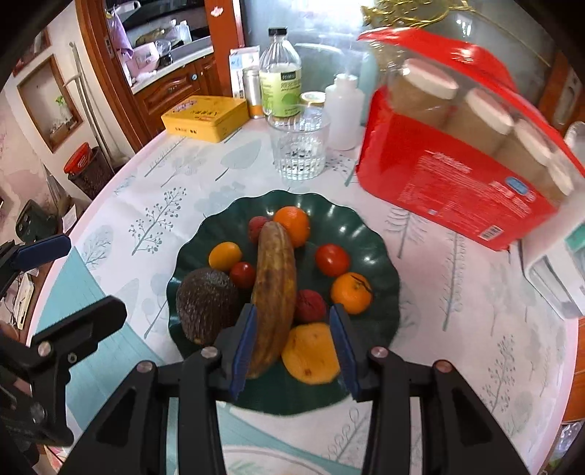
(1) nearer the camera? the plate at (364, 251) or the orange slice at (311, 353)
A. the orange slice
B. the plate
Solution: A
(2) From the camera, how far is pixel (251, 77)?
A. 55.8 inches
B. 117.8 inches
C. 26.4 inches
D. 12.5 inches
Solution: D
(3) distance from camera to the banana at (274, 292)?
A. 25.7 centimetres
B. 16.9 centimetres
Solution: B
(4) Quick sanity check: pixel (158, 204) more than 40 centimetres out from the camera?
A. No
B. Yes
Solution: A
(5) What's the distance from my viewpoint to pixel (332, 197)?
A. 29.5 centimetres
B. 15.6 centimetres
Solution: A
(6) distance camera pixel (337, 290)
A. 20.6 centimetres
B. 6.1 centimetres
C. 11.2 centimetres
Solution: A
